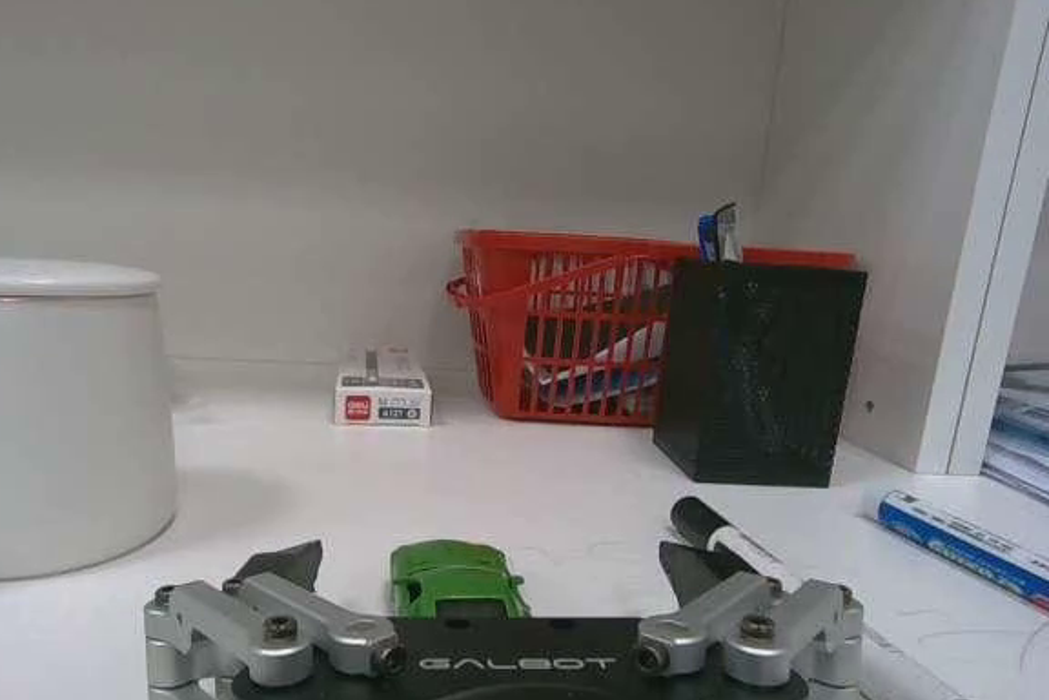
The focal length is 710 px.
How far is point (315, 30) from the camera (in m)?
0.53
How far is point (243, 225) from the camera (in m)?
0.56
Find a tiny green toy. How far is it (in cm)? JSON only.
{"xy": [458, 578], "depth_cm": 20.3}
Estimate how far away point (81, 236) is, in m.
0.55
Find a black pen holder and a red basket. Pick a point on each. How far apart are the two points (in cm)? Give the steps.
Black pen holder: pixel (758, 374), depth ≈ 34.7 cm
Red basket: pixel (596, 341), depth ≈ 43.4 cm
Difference in the image plane ≈ 6.6 cm
Depth difference = 43.4 − 34.7 = 8.7 cm
Total distance = √(difference in the image plane² + depth difference²) = √(6.6² + 8.7²) = 10.9 cm
